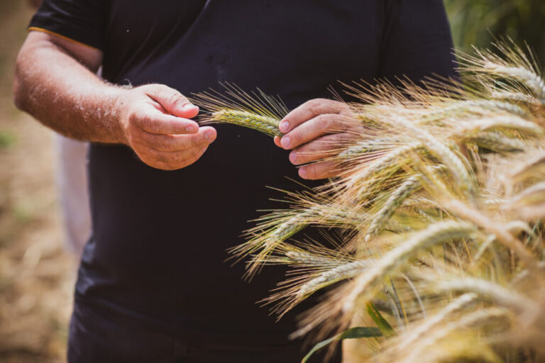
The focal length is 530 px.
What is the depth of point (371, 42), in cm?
74.8
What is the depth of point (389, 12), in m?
0.766
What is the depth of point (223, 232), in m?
0.735
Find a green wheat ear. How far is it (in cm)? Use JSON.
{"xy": [242, 109], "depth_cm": 68.0}
